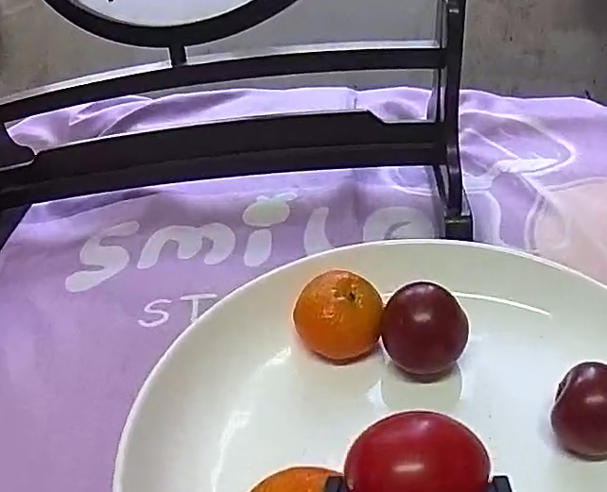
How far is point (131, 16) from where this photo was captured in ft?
1.15

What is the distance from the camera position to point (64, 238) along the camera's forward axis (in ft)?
1.33

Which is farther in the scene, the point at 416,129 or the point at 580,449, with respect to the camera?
the point at 416,129

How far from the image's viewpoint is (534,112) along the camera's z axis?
0.47 metres

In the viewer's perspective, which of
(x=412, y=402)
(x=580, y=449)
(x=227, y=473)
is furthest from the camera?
(x=412, y=402)

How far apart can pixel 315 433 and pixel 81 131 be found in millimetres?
383

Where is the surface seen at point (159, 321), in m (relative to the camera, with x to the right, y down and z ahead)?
(-0.080, 0.039, 0.313)

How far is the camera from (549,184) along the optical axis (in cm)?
38.0

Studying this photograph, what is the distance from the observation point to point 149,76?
35.8 cm

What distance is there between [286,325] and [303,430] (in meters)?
0.06

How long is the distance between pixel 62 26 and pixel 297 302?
91.9 cm

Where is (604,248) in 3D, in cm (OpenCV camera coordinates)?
(18.2, -0.3, 32.2)

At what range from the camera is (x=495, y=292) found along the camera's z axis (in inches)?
11.29

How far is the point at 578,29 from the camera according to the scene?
89.4cm

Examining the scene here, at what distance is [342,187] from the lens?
1.314 ft

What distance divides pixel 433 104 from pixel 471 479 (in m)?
0.31

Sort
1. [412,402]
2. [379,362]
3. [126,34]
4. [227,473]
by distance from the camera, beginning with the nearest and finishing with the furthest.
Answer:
[227,473] < [412,402] < [379,362] < [126,34]

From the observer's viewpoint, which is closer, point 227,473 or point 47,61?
point 227,473

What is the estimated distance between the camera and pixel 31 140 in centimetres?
51.1

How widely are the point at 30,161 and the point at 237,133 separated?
0.17 metres

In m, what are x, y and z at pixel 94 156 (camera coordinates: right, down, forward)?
(-0.152, -0.068, 0.400)

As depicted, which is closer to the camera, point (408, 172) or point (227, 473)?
point (227, 473)

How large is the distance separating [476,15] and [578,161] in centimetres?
61.2
